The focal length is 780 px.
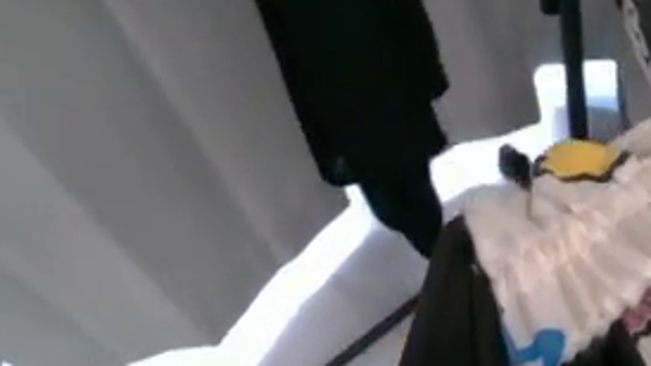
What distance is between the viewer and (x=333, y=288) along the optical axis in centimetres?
118.5

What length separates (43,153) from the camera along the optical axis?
931mm

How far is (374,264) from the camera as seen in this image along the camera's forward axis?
119.1 centimetres

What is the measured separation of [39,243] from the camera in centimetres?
100.9

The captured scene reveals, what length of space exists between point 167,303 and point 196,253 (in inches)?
3.21

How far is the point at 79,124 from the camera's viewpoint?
0.94 metres

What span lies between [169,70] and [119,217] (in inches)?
7.83

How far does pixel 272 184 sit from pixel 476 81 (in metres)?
0.35

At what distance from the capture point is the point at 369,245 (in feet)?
3.98

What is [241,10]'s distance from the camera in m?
1.00

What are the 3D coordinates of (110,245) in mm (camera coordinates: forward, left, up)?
(1032, 270, -84)

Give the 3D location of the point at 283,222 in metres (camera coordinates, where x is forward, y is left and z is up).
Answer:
(1.181, 0.057, -0.062)

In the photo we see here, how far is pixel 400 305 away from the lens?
113.8cm

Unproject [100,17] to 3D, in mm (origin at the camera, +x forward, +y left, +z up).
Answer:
(901, 238, 176)

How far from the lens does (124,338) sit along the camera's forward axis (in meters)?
1.16

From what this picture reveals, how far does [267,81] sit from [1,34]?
0.34 metres
